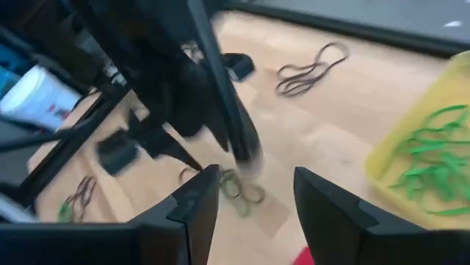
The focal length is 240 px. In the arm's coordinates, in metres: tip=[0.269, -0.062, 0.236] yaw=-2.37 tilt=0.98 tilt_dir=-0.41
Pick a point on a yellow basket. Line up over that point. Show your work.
Yellow basket: pixel (448, 94)
Spot straight below the gripper: (340, 233)
Error right in the picture ≈ 0.164 m
Error up in the picture ≈ 0.157 m
Picture right, in the arm's axes = (cos(yaw), sin(yaw)) = (cos(-2.37), sin(-2.37)) = (-0.717, -0.697)
Picture up, in the arm's axes = (-sin(yaw), cos(yaw)) = (0.697, -0.717)
Move = error right × picture right + error up × picture up = 0.164 × (-0.717, -0.697) + 0.157 × (0.697, -0.717) = (-0.008, -0.227) m
New position = tip + move = (0.269, -0.062) + (-0.008, -0.227) = (0.261, -0.289) m
Length of the move = √((-0.008)² + (-0.227)²) = 0.227 m
Lined up before the move (within 0.02 m)? 0.227 ≥ 0.02, so no
